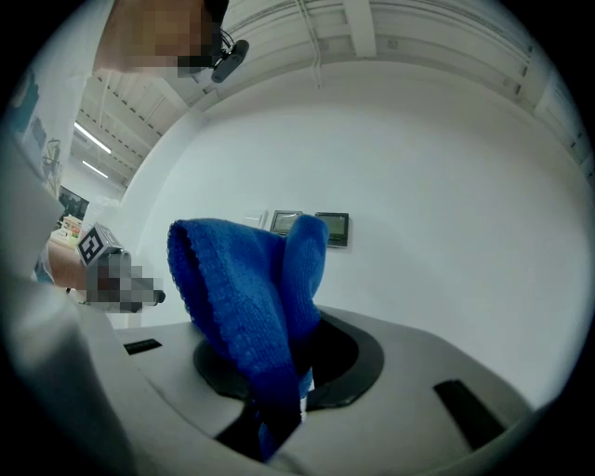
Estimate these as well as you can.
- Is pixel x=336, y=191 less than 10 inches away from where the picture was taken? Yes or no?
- no
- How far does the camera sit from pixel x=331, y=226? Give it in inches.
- about 12.8 inches
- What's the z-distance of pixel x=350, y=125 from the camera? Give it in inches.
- about 17.3 inches
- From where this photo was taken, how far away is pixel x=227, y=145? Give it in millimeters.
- about 719 millimeters
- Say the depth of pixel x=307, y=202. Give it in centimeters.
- about 38.6 centimeters
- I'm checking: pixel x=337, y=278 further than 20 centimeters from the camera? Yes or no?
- yes
